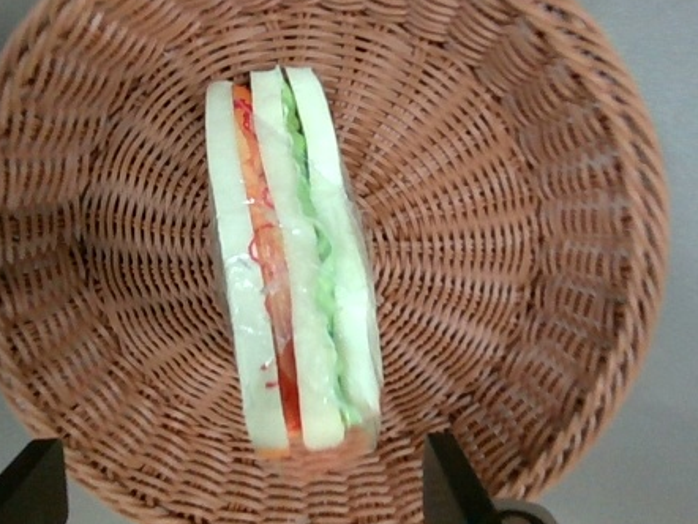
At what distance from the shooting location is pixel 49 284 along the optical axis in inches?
11.01

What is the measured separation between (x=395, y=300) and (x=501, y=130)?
0.09 metres

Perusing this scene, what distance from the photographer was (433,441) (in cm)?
14.4

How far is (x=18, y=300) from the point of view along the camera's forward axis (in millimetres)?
266

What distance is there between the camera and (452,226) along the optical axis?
28.4 cm

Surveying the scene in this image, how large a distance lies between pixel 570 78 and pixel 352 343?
5.15 inches

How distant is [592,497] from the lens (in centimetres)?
35.0

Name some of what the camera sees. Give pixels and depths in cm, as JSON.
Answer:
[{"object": "sandwich", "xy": [292, 283], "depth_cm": 20.0}]

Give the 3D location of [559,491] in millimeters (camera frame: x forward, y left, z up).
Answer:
(348, -117, -128)

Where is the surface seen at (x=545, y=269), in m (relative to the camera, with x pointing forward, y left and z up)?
(0.291, -0.092, -0.003)

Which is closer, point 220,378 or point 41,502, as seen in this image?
point 41,502

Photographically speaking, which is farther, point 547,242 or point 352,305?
point 547,242

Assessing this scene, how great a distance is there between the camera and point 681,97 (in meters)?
0.29

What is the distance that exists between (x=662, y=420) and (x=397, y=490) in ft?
0.49

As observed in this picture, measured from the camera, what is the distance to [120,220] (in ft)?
0.93

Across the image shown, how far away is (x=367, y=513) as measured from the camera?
0.988ft

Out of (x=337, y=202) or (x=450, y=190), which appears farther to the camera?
(x=450, y=190)

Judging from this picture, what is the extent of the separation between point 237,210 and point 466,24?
120mm
